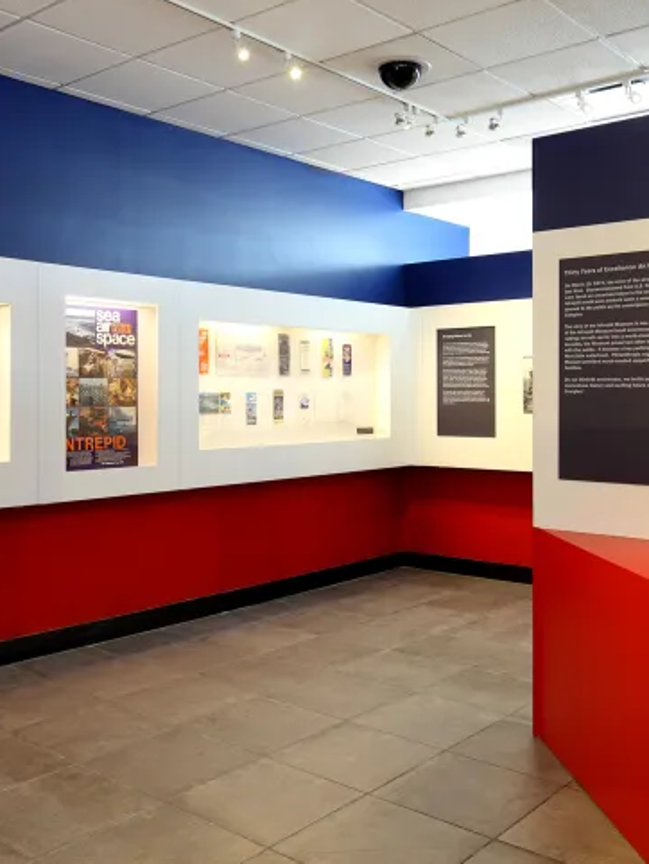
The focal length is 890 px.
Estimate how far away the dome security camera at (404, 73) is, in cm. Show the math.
Opposite edges: (377, 69), (426, 69)
Real size ≈ 30.5 cm
Size in the image = 426 − 377 = 49 px
Distance = focal length × real size ÷ size in the image = 890 × 30.5 ÷ 49 = 554.0 cm
